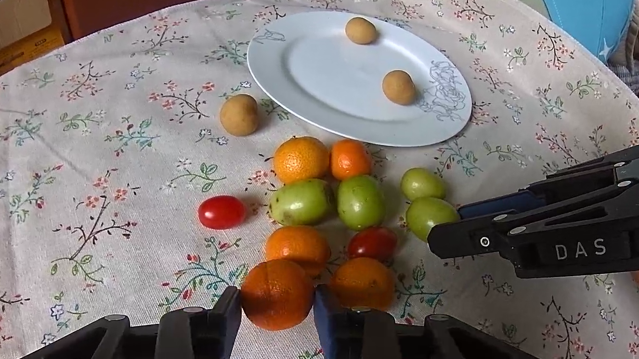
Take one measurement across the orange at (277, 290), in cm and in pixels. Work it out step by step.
Physical span ~ 3.0 cm
Edges: (274, 259), (282, 330)
Span in the image = sqrt((282 - 274)**2 + (330 - 259)**2) = 71 px
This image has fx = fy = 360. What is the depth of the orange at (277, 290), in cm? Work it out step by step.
Depth = focal length * physical span / span in the image = 360 * 3.0 / 71 = 15.2 cm
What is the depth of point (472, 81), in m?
0.324
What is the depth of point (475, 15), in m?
0.355
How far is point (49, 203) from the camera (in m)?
0.206
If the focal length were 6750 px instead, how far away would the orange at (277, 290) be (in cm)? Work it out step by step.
Depth = focal length * physical span / span in the image = 6750 * 3.0 / 71 = 285.2 cm
